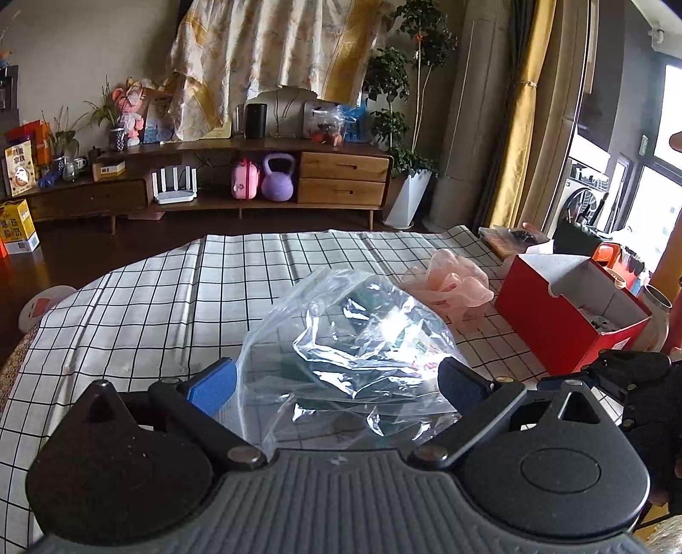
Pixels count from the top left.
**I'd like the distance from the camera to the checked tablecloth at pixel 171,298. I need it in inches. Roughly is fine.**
about 17 in

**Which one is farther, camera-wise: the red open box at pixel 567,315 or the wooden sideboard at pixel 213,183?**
the wooden sideboard

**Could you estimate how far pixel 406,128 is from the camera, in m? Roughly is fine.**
about 1.68 m

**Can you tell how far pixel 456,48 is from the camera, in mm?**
about 1419 mm

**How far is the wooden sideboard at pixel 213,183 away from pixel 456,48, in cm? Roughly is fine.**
about 168 cm

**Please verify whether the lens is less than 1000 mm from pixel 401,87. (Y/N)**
N

